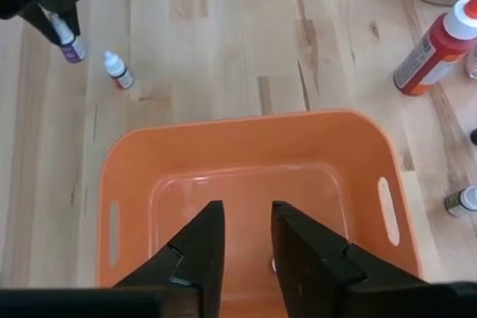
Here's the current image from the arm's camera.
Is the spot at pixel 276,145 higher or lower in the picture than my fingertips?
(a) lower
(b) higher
b
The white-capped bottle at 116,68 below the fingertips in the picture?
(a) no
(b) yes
a
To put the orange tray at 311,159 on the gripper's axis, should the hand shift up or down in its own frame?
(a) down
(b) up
a
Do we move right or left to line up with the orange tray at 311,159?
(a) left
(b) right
b
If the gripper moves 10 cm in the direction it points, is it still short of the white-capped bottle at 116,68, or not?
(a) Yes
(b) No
a
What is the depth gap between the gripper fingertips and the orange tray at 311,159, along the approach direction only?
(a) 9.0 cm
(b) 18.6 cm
b
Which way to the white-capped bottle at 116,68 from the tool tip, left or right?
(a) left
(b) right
a
